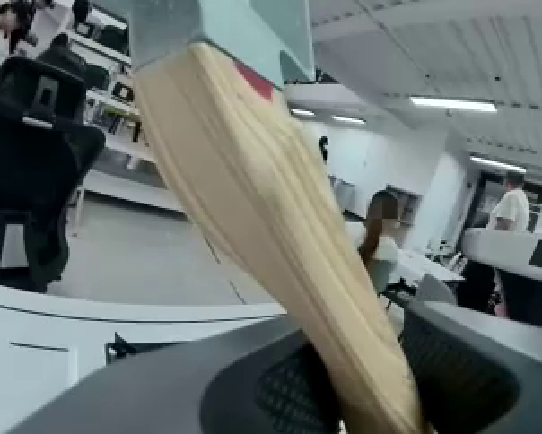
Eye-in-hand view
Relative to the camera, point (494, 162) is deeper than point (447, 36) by 1.6 m.
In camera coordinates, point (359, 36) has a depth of 2.8 m.
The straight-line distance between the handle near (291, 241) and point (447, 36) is 3.1 m.
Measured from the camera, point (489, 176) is 3.8 m away.
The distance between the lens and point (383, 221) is 1.4 m.
